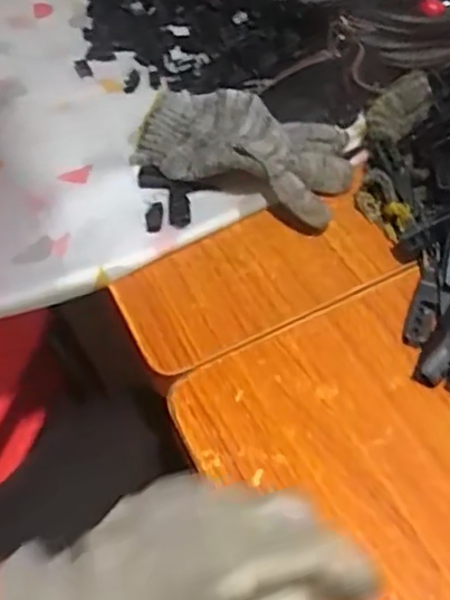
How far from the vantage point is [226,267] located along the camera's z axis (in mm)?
523

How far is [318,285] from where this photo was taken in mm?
506

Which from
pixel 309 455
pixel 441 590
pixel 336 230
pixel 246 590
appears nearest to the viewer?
pixel 246 590

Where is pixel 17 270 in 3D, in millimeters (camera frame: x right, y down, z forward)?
(-149, -25, 540)

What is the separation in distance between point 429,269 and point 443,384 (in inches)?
3.44

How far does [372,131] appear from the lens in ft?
1.85

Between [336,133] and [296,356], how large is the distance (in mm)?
209

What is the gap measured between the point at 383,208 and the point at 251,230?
0.347 feet

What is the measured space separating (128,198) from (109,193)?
0.02 metres

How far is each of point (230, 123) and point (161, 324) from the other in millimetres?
175

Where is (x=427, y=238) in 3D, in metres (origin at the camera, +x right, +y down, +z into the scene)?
(0.149, -0.045, 0.494)

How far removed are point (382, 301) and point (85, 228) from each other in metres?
0.23

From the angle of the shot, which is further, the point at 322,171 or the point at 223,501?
the point at 322,171

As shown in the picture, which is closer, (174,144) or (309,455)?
(309,455)

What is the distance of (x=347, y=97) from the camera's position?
621 mm

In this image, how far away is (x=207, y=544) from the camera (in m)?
0.32

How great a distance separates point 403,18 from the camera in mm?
625

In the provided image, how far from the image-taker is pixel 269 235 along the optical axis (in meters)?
0.54

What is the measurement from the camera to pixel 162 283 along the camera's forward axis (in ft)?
1.69

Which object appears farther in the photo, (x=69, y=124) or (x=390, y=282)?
(x=69, y=124)

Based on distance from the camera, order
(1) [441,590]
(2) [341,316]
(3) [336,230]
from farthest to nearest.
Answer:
(3) [336,230] > (2) [341,316] > (1) [441,590]

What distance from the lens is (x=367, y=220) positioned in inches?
21.45

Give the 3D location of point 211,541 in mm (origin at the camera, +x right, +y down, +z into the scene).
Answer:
(-3, 99, 318)
